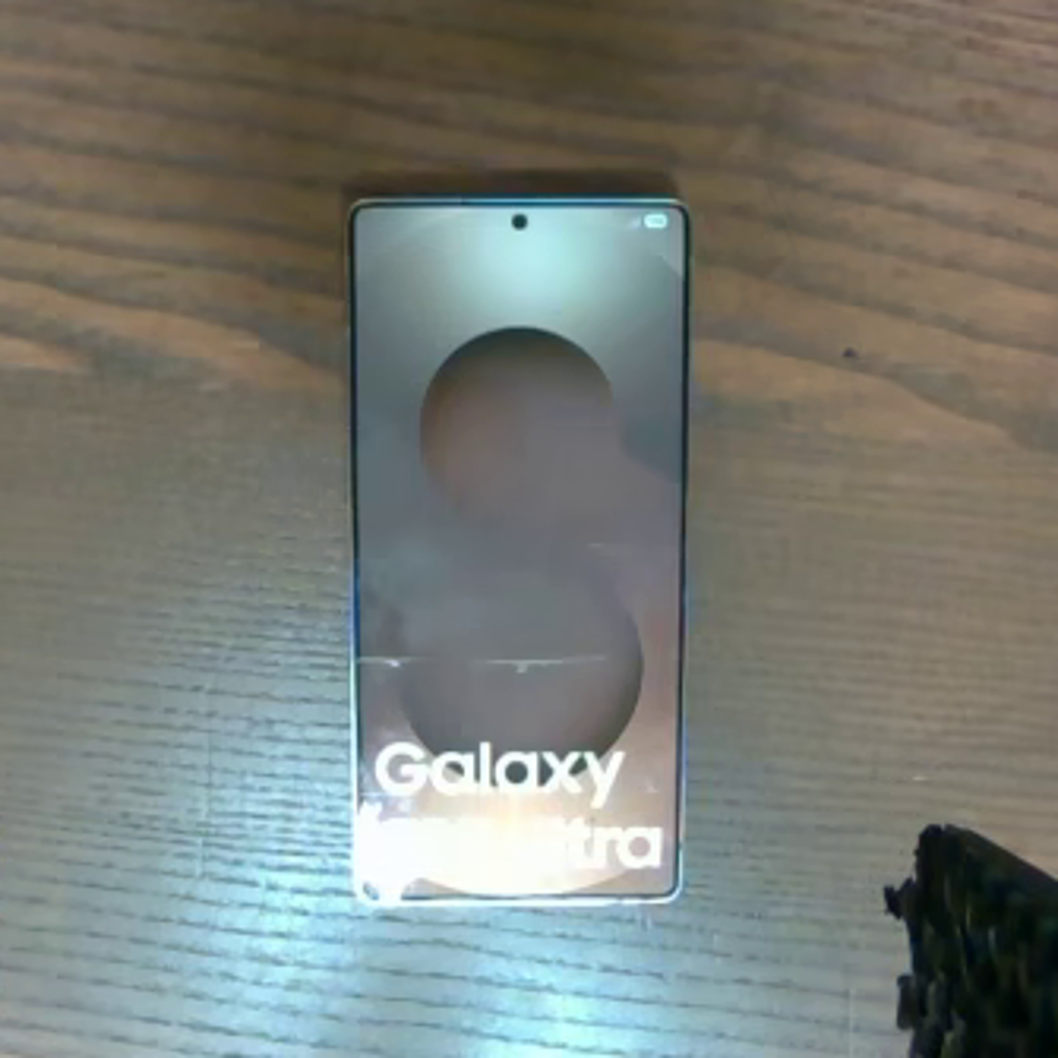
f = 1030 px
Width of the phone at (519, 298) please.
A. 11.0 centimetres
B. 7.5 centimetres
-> B
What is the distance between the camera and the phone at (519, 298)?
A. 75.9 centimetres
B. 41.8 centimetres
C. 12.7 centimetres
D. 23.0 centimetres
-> D
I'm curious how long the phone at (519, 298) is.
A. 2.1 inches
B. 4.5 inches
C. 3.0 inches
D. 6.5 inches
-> D
